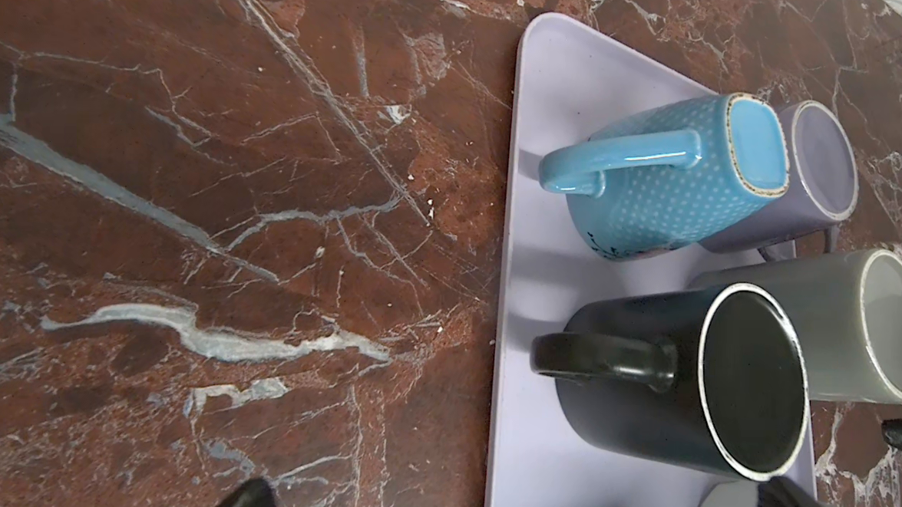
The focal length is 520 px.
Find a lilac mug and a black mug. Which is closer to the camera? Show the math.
Lilac mug: pixel (818, 201), depth ≈ 31.3 cm
Black mug: pixel (675, 370), depth ≈ 21.7 cm
Comparison: 21.7 < 31.3
Answer: black mug
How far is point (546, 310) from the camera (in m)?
0.293
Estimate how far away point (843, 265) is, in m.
0.279
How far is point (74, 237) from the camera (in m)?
0.192
